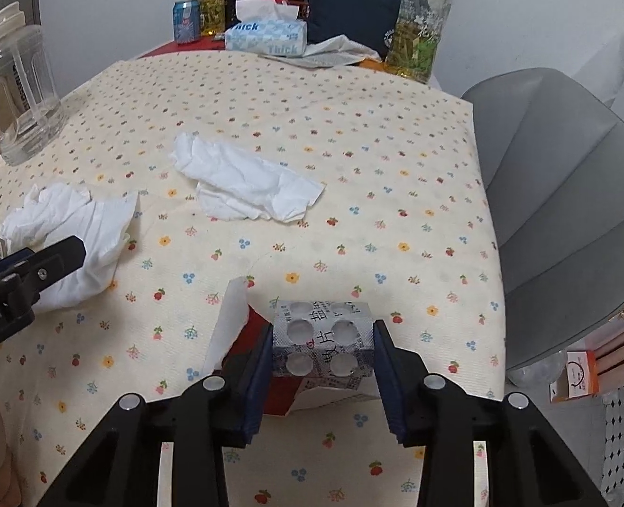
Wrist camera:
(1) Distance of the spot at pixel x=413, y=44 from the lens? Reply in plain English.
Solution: The spot at pixel x=413, y=44 sits about 14.6 in away.
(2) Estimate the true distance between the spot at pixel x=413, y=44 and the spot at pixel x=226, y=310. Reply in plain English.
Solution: Roughly 19.4 in in a straight line.
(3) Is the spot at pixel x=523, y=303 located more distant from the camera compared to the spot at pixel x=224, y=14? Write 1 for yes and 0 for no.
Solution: 0
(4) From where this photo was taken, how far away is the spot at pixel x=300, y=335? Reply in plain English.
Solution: I'd say 4.5 in.
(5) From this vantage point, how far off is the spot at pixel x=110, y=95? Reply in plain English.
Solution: 12.8 in from the camera.
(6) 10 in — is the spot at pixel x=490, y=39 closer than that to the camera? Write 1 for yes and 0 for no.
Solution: 0
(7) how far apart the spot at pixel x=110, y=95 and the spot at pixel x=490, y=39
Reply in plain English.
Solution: approx 38.2 in
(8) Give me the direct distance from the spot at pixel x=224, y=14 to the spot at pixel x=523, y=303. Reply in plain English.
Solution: Close to 37.2 in.
